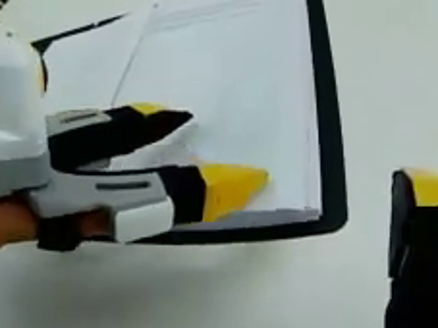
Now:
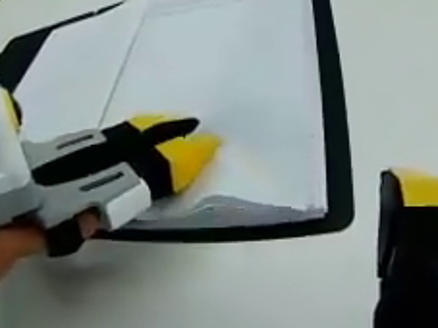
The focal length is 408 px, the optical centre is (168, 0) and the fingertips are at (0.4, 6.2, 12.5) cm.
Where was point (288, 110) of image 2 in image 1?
[285, 118]
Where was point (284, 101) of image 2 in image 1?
[281, 110]
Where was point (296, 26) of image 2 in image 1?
[292, 39]
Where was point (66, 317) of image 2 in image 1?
[62, 316]
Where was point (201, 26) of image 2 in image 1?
[200, 39]
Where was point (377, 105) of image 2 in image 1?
[370, 113]
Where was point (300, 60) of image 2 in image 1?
[296, 72]
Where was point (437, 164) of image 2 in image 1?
out of view
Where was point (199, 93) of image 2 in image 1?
[199, 103]
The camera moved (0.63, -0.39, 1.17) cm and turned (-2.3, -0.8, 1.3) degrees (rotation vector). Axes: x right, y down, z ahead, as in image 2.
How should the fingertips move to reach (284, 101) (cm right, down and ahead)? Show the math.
Match in image 1: (281, 110)
Lens distortion: too large to triangulate
Depth ~ 26.6 cm
Right of the camera ~ 8.0 cm
Down from the camera ~ 6.9 cm
From the fingertips = (right, down, depth) - fingertips = (8.0, 6.9, 26.6) - (0.4, 6.2, 12.5) = (7.6, 0.7, 14.1) cm
Between the fingers? no
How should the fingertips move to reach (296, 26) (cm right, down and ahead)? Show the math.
Match in image 1: (292, 39)
Lens distortion: small
Without the rotation = (292, 39) rotated by (2.3, 0.8, -1.3) degrees = (299, 20)
Disparity in y = 20 - 26 = -6 px, too small to triangulate
Depth ~ 32.4 cm
Right of the camera ~ 10.5 cm
Down from the camera ~ 2.1 cm
From the fingertips = (right, down, depth) - fingertips = (10.5, 2.1, 32.4) - (0.4, 6.2, 12.5) = (10.1, -4.1, 19.9) cm
Between the fingers? no
